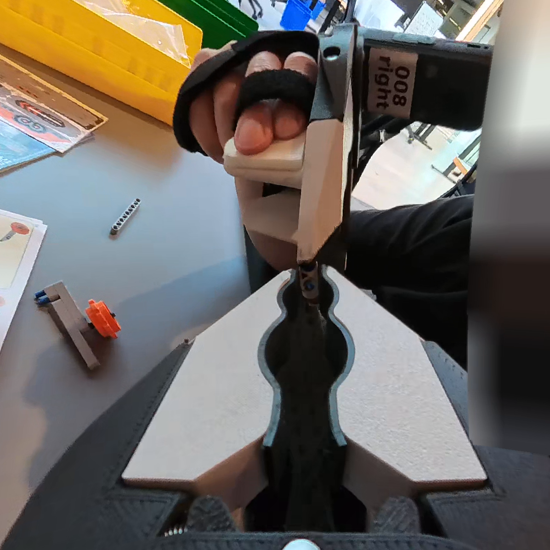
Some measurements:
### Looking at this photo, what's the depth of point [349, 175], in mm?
roughly 213 mm

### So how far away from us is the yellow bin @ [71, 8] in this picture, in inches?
roughly 21.2 in

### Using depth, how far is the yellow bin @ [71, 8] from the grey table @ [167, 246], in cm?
roughly 33.9 cm

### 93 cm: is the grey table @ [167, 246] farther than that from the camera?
no

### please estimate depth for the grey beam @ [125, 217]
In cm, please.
roughly 46.2 cm

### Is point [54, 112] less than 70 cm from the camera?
yes

